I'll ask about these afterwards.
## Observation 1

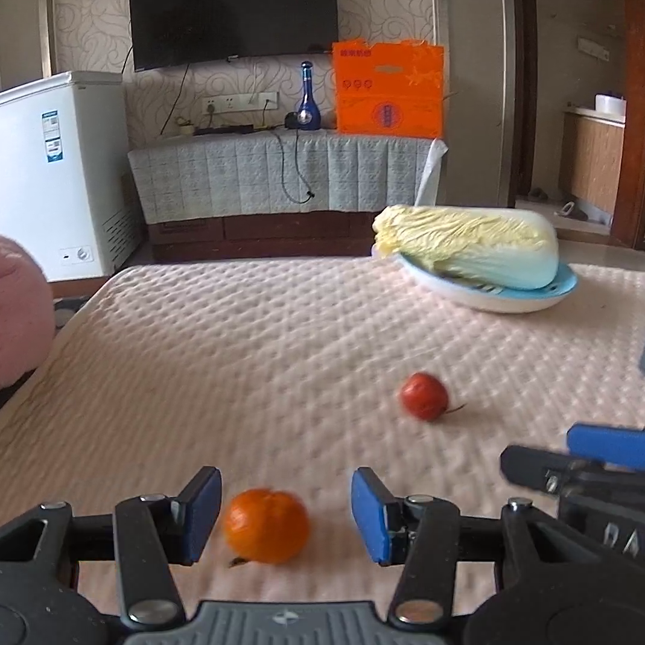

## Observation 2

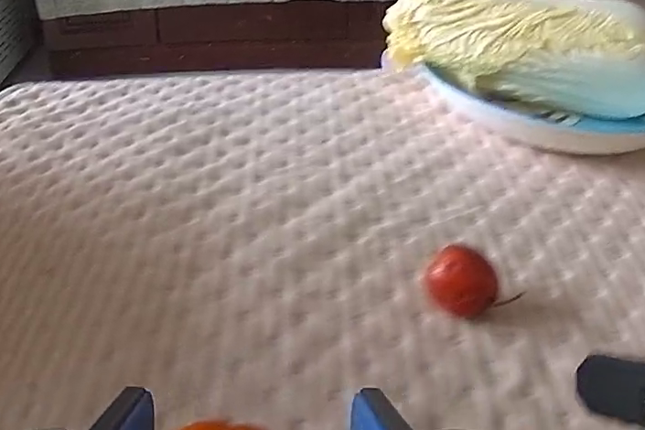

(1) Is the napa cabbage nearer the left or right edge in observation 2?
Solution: Right
